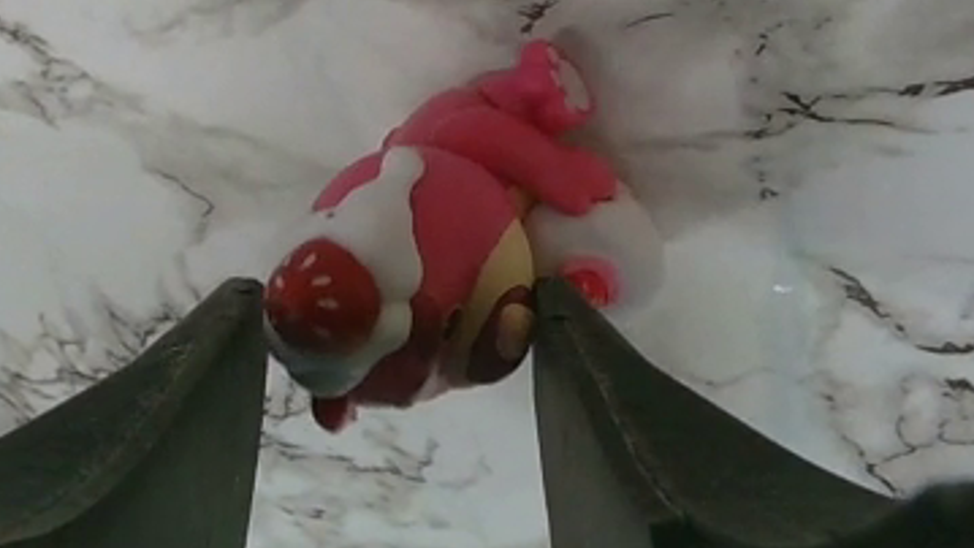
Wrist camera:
- the strawberry-capped figurine @ (400, 305) L-R distance from jaws: 0.1 centimetres right
